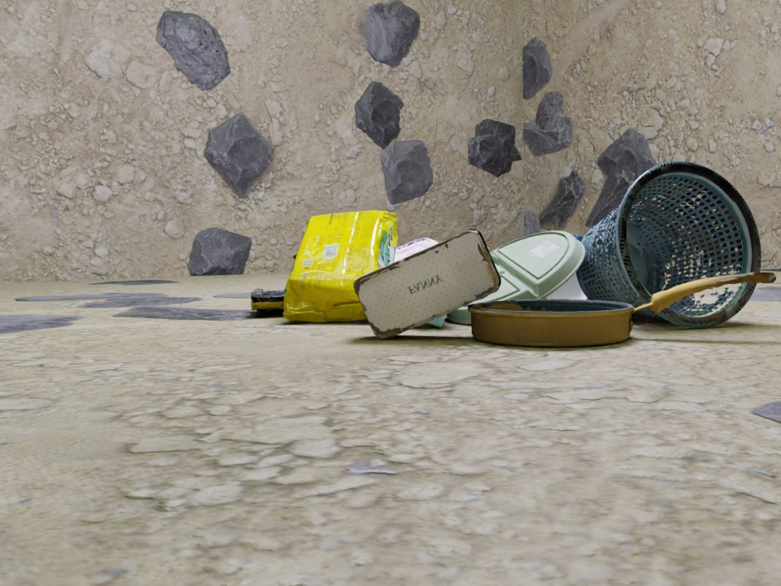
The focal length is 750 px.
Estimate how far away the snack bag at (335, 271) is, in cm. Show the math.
Edge pixels: (294, 261), (393, 260)
Physical span ≈ 15.6 cm
Apparent span = √((393 − 294)² + (261 − 260)²) = 99 px
Distance = focal length × physical span / apparent span = 750 × 15.6 / 99 = 118.2 cm
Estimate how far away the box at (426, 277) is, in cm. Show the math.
Edge pixels: (364, 312), (491, 258)
Physical span ≈ 17.0 cm
Apparent span = √((491 − 364)² + (312 − 258)²) = 138 px
Distance = focal length × physical span / apparent span = 750 × 17.0 / 138 = 92.4 cm
